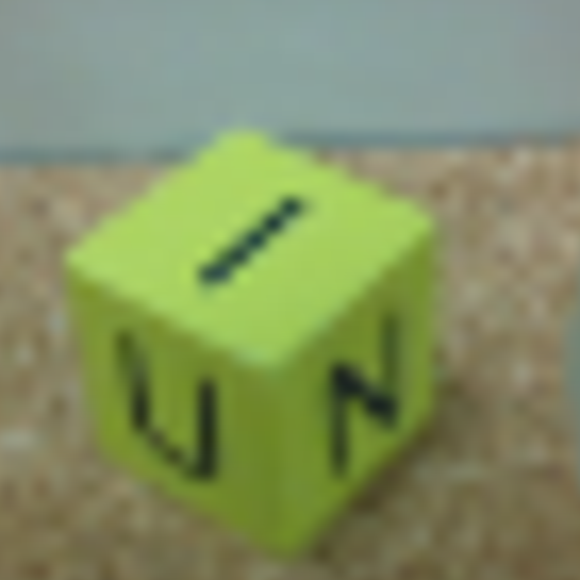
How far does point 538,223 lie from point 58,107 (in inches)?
3.09

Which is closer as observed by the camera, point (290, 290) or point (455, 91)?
point (290, 290)

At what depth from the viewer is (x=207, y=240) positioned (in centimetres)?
21.3

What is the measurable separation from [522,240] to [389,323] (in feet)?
0.184

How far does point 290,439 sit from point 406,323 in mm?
23

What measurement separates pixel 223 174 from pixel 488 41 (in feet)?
0.230

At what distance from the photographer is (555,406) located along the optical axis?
240mm

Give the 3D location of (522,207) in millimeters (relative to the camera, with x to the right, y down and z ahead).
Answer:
(36, -13, 271)

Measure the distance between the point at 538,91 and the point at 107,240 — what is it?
95 millimetres

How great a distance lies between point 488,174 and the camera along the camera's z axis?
278 millimetres

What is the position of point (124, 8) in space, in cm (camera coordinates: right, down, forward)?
(-2.6, -4.4, 27.1)

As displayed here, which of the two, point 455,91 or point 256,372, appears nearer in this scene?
point 256,372

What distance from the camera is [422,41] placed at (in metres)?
0.276

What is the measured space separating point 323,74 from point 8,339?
6.7cm

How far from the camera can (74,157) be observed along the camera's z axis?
0.932 feet

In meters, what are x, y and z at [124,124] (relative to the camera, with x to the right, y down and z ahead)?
(-0.027, -0.027, 0.283)

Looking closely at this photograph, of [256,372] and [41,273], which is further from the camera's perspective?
[41,273]

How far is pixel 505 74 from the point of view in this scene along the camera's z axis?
0.916 ft

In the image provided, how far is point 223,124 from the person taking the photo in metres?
0.283

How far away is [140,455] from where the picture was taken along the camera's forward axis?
0.226 metres

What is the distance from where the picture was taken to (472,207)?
0.891 ft

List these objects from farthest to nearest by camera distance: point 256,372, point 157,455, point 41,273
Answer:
point 41,273 → point 157,455 → point 256,372

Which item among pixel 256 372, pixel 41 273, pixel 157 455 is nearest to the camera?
pixel 256 372
